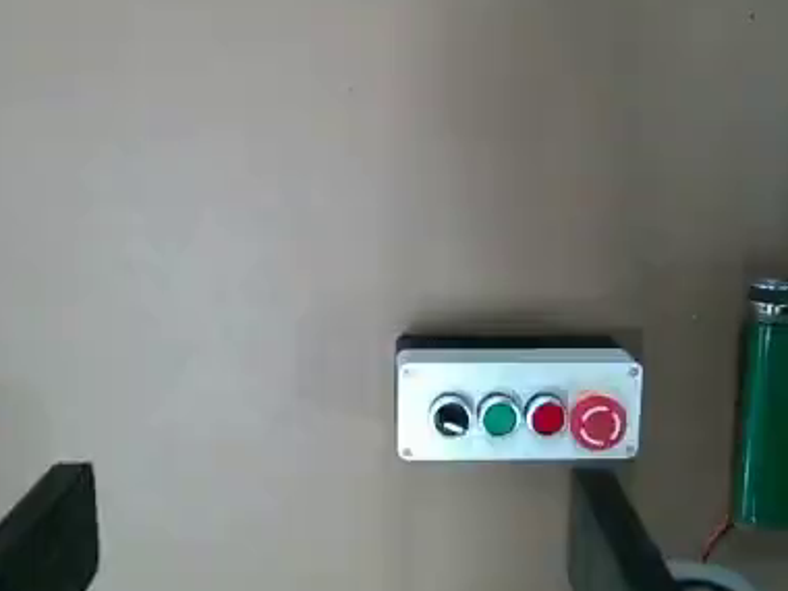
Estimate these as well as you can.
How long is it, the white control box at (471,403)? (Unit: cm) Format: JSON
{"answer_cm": 16.9}
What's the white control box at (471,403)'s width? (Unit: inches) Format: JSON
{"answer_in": 3.1}
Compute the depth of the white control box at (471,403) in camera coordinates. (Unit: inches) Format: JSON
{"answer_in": 22.0}
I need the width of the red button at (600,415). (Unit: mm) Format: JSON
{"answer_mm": 38}
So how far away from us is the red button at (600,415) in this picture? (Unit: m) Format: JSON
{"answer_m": 0.546}
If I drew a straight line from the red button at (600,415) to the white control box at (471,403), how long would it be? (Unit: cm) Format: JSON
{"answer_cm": 8.7}
